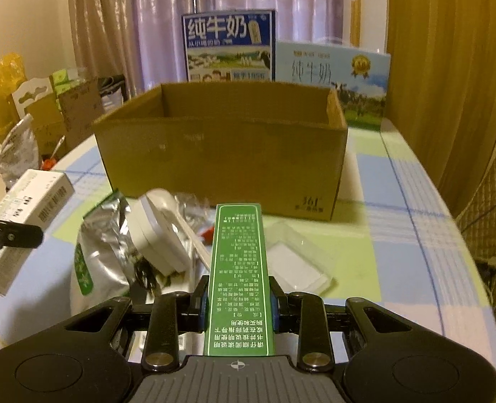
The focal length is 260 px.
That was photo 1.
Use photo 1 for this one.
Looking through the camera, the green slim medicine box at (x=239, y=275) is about 4.7 inches away.
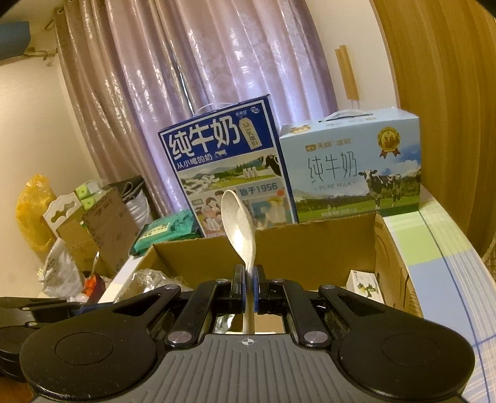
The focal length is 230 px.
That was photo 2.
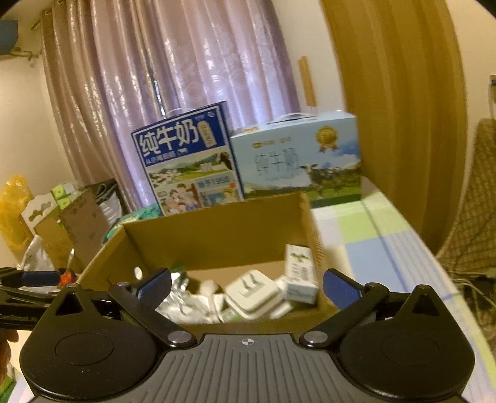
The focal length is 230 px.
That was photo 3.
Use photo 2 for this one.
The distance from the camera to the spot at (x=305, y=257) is 12.0 inches.
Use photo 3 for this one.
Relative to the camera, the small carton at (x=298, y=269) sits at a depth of 12.0 inches.
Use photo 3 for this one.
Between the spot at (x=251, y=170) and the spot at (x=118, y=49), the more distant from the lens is the spot at (x=118, y=49).
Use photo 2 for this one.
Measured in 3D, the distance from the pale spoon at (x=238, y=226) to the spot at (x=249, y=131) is 11.1 inches.
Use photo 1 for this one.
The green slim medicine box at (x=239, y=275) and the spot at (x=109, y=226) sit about 9.1 inches from each other.
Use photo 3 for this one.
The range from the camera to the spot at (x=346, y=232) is 16.9 inches.
